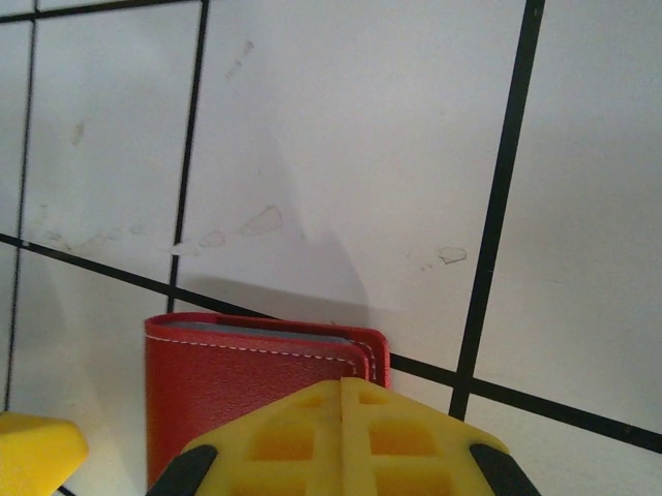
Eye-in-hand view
**In this picture, how far from the camera is the surface at <645, 445> (m)? Format: JSON**
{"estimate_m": 0.082}

**Is the surface at <340, 404> farther from the camera than the surface at <142, 238>, or is it the other way around? Format: JSON**
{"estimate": "surface at <142, 238>"}

**The surface at <561, 304> closer than 0.06 metres to the lens? Format: JSON**
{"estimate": false}

**Between the surface at <394, 453> and the surface at <461, 42>, what's closest to the camera? Format: JSON**
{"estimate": "surface at <394, 453>"}

**Checking: how far is the surface at <469, 158> from my camera right now (m)? Format: JSON**
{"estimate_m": 0.097}

**Could you work out the distance between the surface at <645, 445> and the surface at <142, 238> (m)? Format: JSON**
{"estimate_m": 0.155}

